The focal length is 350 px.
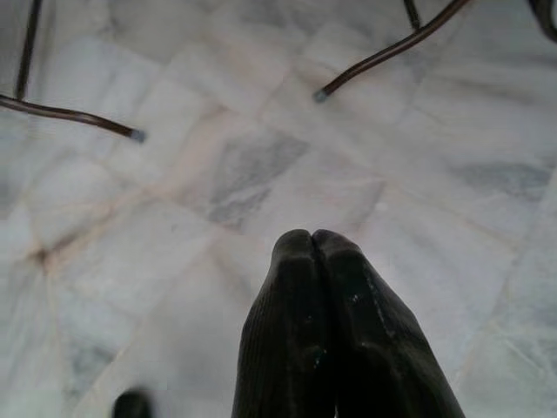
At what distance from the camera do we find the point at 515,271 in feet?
2.156

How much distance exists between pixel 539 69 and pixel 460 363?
71.6 cm

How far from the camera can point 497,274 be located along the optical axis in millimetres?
657

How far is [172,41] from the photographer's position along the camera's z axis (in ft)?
2.940

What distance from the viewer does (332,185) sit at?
2.478 feet

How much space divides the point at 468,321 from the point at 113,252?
2.260ft

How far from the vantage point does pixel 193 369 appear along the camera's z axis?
62.5cm

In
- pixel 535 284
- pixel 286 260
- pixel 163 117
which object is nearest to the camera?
pixel 286 260

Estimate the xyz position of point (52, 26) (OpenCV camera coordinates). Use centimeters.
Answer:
(-59.0, -46.2, 92.7)

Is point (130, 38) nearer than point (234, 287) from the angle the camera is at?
No

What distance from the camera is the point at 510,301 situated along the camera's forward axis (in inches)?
25.07

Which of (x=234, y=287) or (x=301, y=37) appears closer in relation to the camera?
(x=234, y=287)

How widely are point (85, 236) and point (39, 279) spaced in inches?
4.52

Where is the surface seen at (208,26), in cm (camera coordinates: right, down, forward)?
(-17.9, -45.5, 90.8)

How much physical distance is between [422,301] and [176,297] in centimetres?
46.0

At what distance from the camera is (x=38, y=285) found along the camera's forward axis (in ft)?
2.280

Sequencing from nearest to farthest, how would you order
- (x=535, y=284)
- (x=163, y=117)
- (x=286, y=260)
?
(x=286, y=260)
(x=535, y=284)
(x=163, y=117)

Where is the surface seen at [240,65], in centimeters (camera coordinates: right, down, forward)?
(-9.1, -33.7, 86.5)

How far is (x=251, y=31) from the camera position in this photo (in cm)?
89.7

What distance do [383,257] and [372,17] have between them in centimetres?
61.9

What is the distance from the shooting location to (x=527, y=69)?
2.788ft

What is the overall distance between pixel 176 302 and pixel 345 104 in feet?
1.867

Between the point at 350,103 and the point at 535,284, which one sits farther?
the point at 350,103
